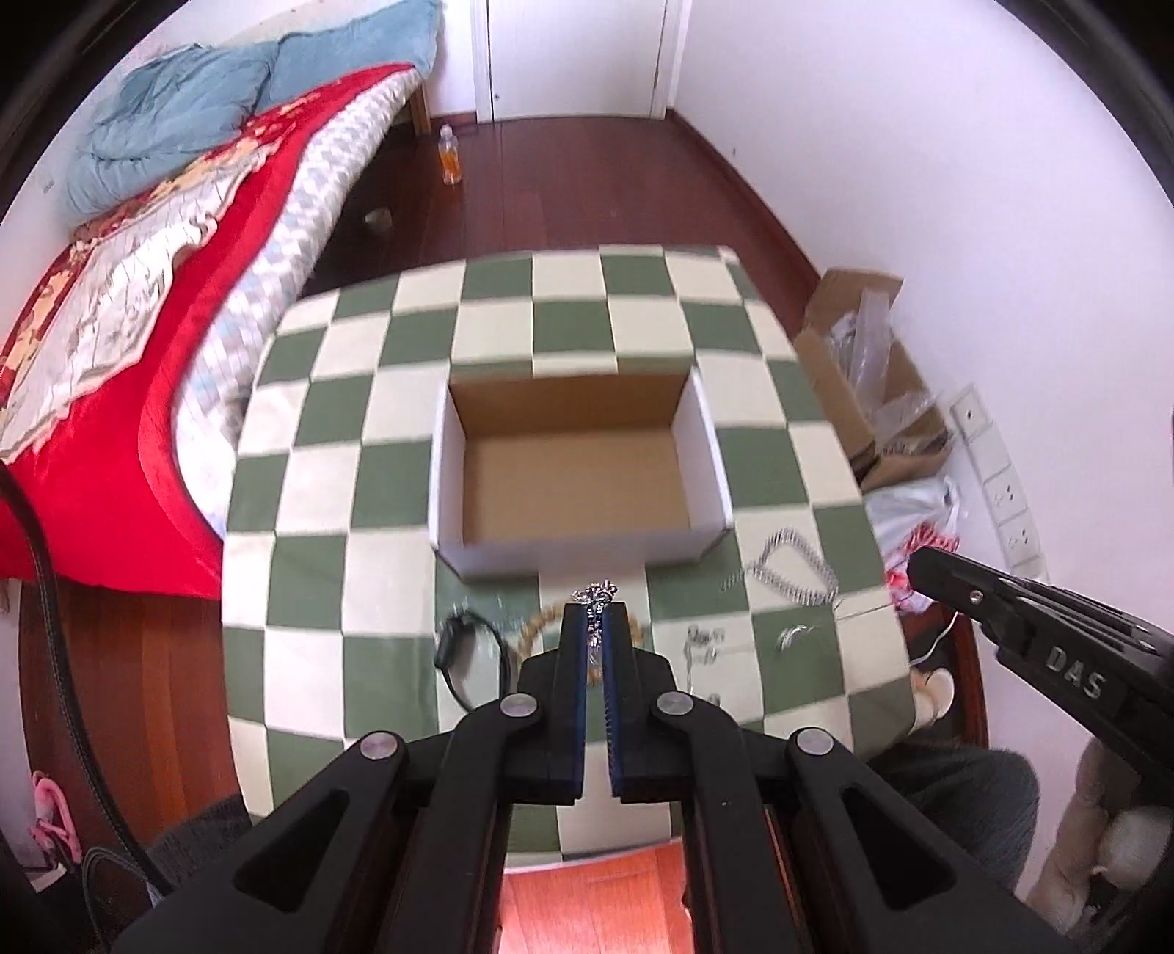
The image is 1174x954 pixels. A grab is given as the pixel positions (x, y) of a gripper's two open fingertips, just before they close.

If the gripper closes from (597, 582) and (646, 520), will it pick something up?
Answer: No

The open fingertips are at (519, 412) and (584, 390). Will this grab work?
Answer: No

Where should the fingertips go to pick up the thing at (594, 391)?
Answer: [[543, 578], [557, 533]]

